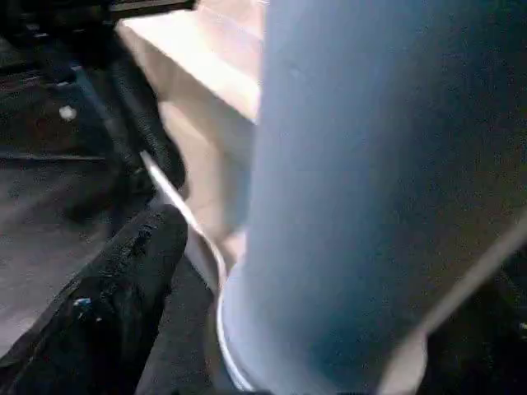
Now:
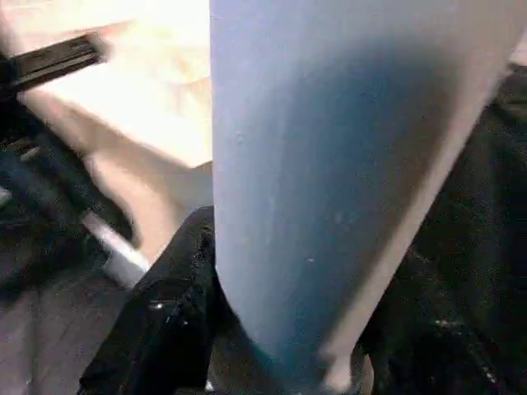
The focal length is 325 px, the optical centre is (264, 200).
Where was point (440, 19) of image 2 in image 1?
out of view
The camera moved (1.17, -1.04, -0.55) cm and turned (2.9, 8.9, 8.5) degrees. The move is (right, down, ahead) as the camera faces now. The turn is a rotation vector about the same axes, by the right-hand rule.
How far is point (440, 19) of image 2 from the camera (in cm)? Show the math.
Same point in image 1: out of view, so can't triangulate
Estimated depth ≈ 3.5 cm
